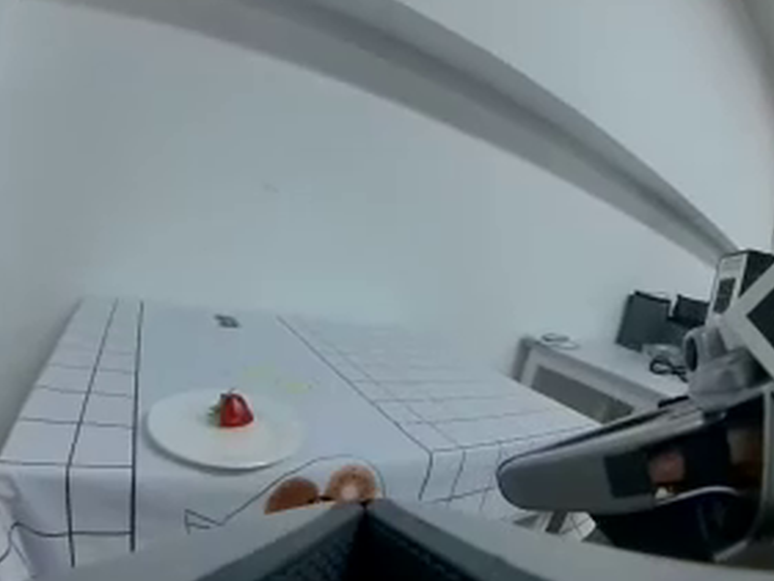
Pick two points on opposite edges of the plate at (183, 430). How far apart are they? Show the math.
Real size: about 15.3 cm
Edge pixels: (146, 421), (305, 438)
Size in pixels = sqrt((305 - 146)^2 + (438 - 421)^2) = 160 px
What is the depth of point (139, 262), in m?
0.700
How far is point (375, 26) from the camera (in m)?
0.768
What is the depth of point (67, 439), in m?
0.293
